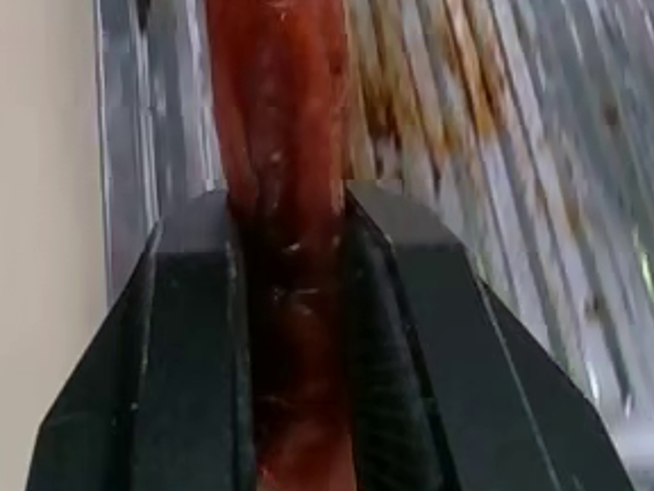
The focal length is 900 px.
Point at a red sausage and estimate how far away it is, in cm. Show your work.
Location: (269, 5)
Endpoints: (221, 160), (344, 150)
Apparent size = sqrt((344 - 221)^2 + (160 - 150)^2) = 123 px
Physical size: about 1.2 cm
Distance = focal length * physical size / apparent size = 900 * 1.2 / 123 = 8.8 cm
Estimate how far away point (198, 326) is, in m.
0.07
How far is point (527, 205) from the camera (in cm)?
20.3
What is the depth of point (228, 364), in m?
0.07
